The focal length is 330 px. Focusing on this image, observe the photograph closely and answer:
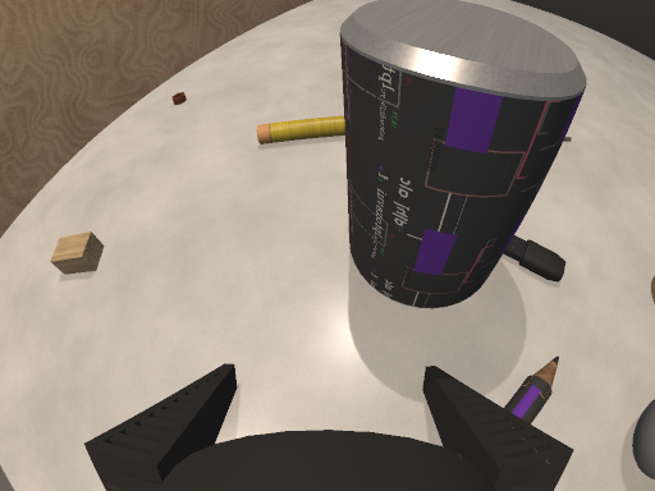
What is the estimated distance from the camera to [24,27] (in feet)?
0.667

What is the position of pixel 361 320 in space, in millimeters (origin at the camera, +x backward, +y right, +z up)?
(-142, 15, -33)

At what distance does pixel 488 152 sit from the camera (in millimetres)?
69

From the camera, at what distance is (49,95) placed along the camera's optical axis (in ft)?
0.913

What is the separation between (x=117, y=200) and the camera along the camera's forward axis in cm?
20.3

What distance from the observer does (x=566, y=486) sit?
0.086 meters

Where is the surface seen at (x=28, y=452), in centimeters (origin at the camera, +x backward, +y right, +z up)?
(-10.1, -16.4, -11.3)

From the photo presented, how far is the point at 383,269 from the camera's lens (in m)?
0.128

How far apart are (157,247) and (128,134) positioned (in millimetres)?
156

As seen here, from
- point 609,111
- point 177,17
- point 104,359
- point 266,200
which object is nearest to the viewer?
point 104,359

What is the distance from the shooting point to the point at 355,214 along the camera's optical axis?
0.406ft

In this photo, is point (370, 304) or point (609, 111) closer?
point (370, 304)

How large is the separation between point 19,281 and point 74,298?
75mm

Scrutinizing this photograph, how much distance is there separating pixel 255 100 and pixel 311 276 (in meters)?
0.182

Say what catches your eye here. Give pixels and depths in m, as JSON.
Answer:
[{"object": "can", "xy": [447, 140], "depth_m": 0.069}, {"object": "block", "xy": [77, 253], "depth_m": 0.156}, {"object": "marker", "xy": [301, 129], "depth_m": 0.209}, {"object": "plug", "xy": [536, 258], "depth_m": 0.142}, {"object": "nut", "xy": [179, 99], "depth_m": 0.270}]

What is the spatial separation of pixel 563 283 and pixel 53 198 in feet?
1.235

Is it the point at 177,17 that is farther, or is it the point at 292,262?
the point at 177,17

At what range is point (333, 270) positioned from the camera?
0.158 m
